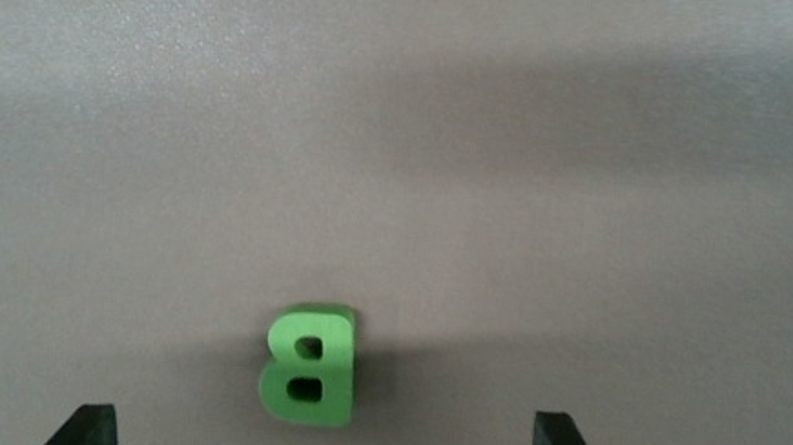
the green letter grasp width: 2.2 centimeters
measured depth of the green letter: 19.2 centimeters
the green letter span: 3.2 centimeters
